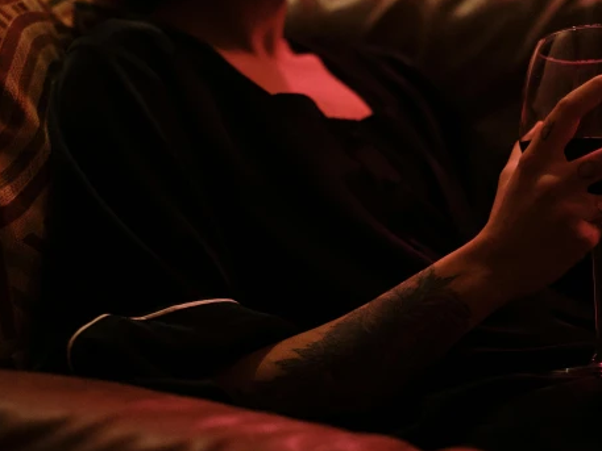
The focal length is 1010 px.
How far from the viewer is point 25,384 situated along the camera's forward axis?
2.02ft

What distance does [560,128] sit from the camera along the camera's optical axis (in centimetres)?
81

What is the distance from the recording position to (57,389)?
0.61m

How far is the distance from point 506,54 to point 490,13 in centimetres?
7

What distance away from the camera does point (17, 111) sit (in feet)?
3.34

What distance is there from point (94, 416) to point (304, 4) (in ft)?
3.62

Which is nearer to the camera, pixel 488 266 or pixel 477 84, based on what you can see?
pixel 488 266

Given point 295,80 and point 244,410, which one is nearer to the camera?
point 244,410

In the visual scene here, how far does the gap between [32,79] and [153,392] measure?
1.68 feet

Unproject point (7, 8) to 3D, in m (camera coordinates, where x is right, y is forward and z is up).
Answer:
(-0.31, 1.08, 0.23)

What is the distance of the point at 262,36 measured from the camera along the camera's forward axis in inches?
51.3

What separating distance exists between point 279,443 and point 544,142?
398 mm

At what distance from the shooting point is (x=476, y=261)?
91 cm

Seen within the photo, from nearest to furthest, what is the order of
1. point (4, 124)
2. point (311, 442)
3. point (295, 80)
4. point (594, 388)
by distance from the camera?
point (311, 442), point (594, 388), point (4, 124), point (295, 80)

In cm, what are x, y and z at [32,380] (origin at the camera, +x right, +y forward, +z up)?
(-17, 63, -10)

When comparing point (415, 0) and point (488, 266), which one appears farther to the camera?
point (415, 0)

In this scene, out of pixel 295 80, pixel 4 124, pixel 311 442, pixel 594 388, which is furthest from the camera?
pixel 295 80

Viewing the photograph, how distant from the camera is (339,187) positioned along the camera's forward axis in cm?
111

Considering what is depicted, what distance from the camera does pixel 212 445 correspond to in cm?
54

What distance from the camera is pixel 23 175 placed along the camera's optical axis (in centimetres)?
100

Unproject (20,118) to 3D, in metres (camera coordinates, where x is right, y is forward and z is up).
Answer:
(-0.28, 1.02, 0.11)

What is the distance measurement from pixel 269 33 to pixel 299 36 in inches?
9.0

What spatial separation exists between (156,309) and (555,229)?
1.20 feet
